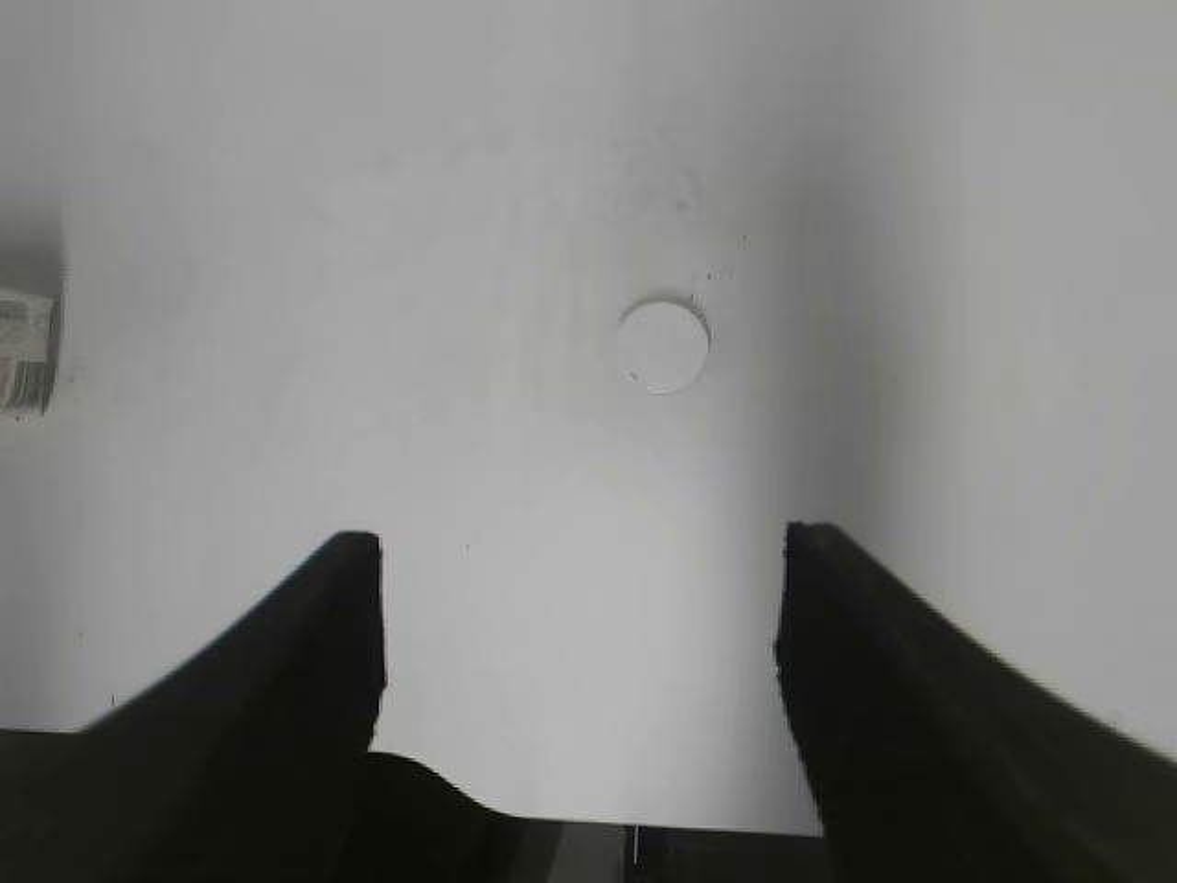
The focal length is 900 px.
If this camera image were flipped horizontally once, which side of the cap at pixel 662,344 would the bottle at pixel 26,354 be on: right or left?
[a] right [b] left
[a] right
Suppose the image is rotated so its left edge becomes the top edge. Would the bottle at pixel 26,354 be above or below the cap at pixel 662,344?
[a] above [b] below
[a] above
